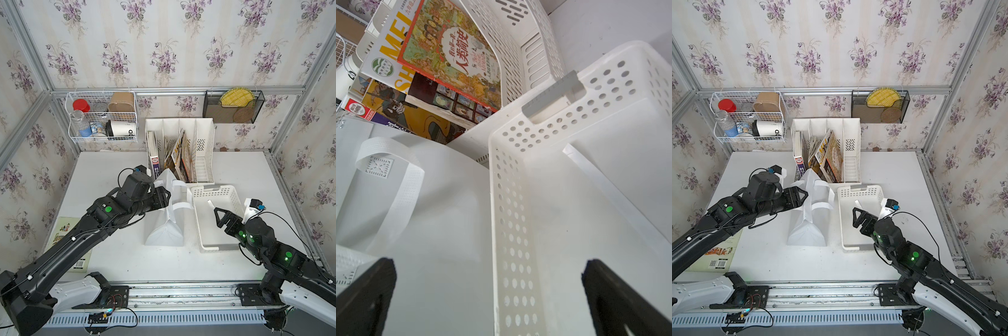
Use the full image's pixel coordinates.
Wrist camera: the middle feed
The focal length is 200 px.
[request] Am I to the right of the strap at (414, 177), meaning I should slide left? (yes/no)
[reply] yes
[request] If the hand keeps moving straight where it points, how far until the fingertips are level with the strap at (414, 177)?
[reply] approx. 6.2 inches
